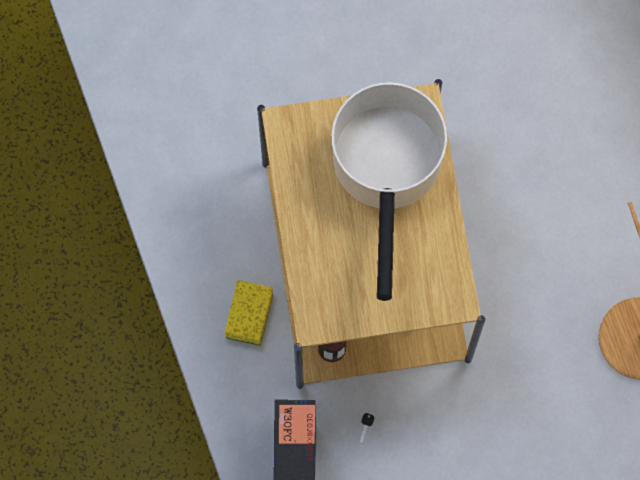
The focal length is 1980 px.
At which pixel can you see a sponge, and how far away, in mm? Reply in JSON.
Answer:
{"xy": [249, 312], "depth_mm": 3181}

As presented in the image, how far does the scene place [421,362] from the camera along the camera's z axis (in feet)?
10.457

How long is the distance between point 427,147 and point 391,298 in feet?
0.960

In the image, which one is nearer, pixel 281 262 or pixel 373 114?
pixel 373 114

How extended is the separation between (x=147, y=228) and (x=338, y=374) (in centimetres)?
40.0

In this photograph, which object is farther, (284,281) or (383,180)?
(284,281)

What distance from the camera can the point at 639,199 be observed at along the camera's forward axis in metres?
3.272

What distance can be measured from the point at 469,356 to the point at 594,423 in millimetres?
230

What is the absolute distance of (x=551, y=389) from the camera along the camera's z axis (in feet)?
10.445

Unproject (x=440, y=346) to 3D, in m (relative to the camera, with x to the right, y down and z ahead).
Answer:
(0.195, 0.172, 3.195)

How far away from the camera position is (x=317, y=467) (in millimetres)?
3149

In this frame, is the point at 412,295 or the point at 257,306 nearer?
the point at 412,295

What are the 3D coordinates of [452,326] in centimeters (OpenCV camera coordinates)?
(21.5, 14.0, 320.4)

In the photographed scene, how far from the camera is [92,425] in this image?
3.920 m

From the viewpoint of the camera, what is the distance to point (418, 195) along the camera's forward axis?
9.710ft

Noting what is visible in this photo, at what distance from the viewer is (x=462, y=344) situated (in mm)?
3195

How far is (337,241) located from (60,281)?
1174 millimetres

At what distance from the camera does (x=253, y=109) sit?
3.316 meters
